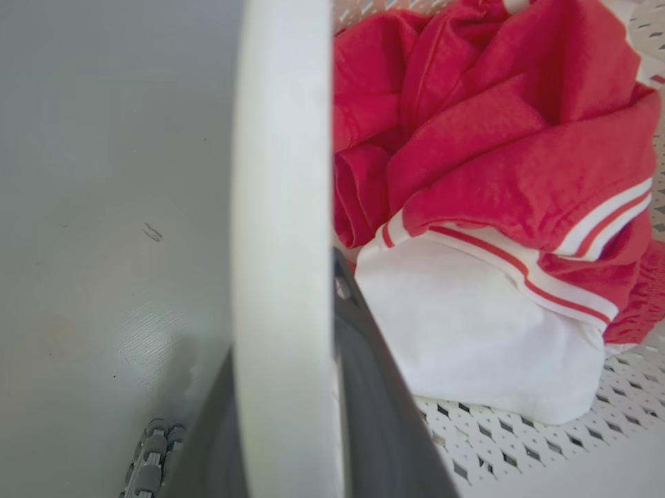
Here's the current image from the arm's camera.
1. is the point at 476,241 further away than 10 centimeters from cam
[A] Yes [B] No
A
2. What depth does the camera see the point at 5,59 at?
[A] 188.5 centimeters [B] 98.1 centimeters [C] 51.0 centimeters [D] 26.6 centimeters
D
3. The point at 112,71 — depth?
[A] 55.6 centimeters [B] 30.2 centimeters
B
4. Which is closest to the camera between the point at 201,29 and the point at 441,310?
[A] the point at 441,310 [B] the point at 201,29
A
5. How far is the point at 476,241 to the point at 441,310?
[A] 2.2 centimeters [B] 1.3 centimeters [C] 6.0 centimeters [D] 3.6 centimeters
D
